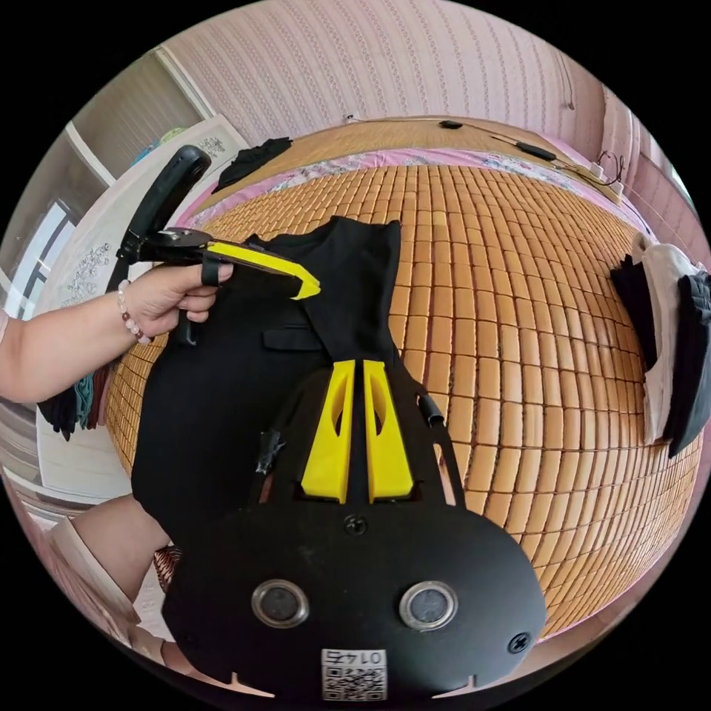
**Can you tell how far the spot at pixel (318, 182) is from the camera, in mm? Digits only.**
543

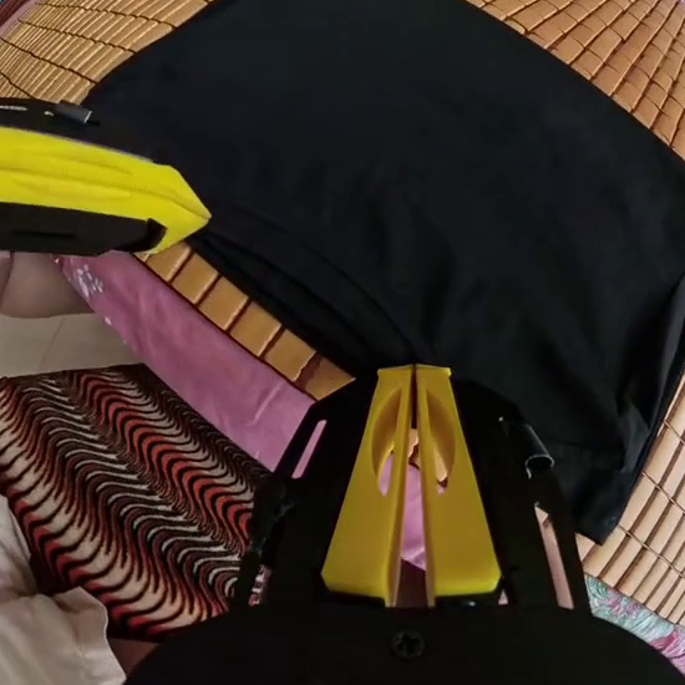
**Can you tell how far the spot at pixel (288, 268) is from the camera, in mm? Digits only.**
242

